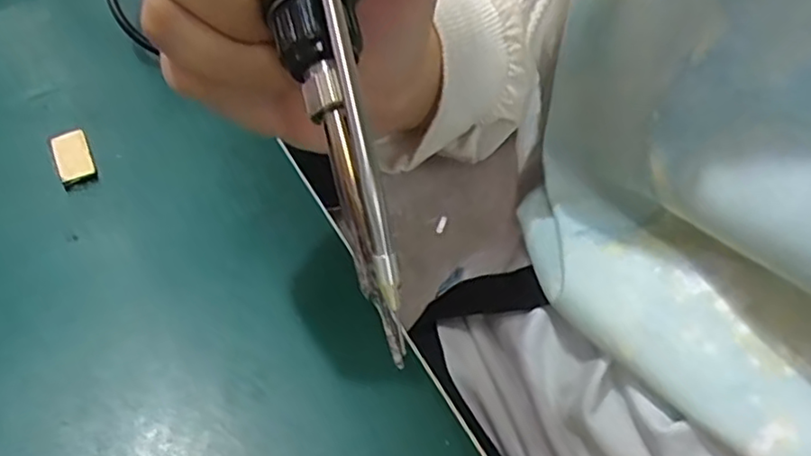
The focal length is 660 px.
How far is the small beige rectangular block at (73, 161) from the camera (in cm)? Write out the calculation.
Edges: (64, 132), (81, 183)
True span ≈ 2.4 cm
Apparent span = √((81 − 64)² + (183 − 132)²) = 54 px
Depth = focal length × true span / apparent span = 660 × 2.4 / 54 = 29.3 cm
